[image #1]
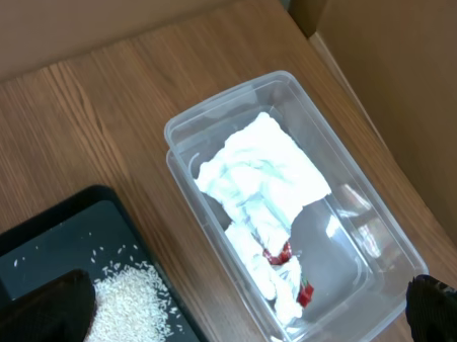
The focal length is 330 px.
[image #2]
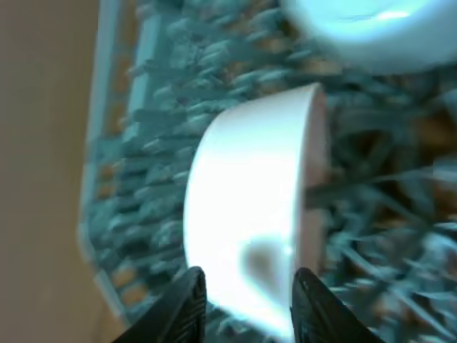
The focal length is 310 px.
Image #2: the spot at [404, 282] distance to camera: 8 in.
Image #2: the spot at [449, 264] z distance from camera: 7 in.
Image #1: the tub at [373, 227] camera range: 16 in.
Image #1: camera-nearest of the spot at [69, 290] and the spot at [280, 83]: The spot at [69, 290].
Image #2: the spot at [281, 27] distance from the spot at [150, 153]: 10 in.
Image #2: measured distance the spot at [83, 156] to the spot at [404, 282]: 17 in.
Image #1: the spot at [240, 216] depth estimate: 17 in.
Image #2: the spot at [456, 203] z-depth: 7 in.
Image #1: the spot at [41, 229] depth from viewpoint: 16 in.
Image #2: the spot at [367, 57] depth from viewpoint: 6 in.
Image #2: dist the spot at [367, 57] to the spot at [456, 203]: 4 in.
